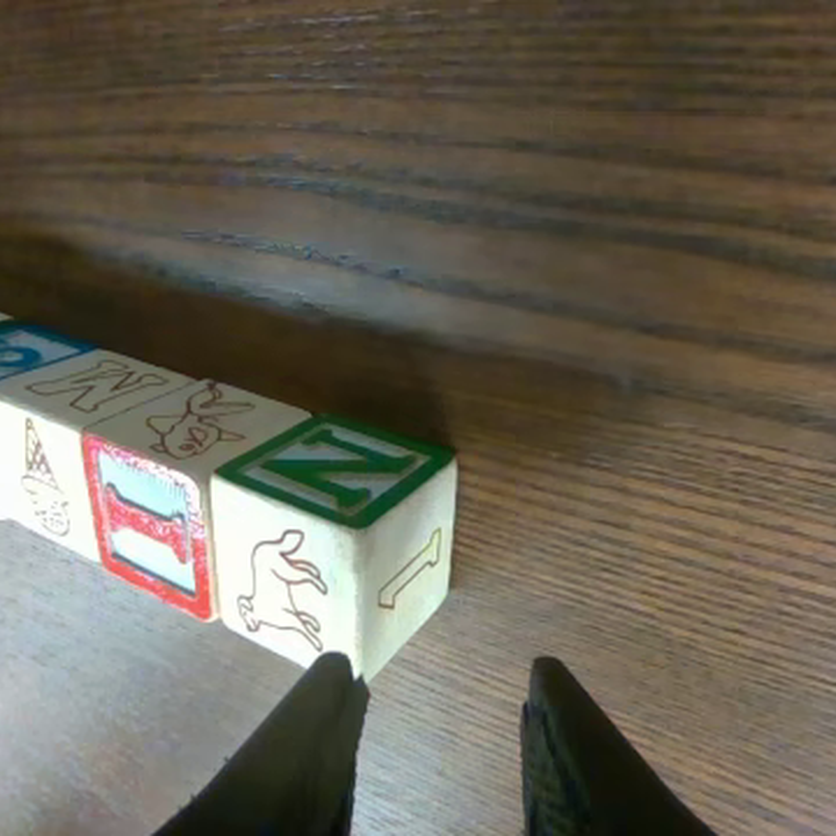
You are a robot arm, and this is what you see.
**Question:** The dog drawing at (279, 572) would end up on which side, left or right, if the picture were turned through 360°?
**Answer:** Left

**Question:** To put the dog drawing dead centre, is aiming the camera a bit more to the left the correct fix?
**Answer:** Yes

